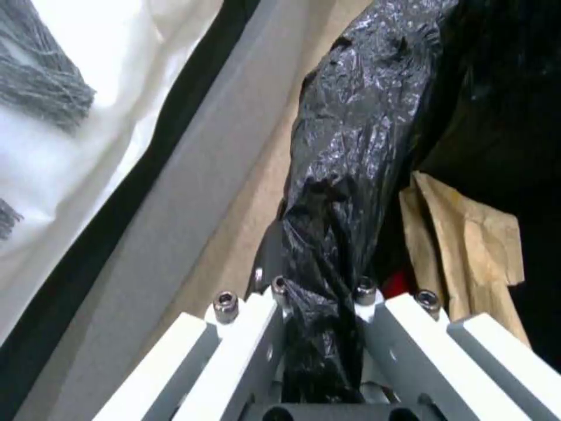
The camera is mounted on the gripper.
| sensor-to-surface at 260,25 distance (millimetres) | 565 |
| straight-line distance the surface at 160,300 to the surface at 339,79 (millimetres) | 467 |
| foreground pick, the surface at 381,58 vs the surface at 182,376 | surface at 182,376 |
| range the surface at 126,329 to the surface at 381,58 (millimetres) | 474 |
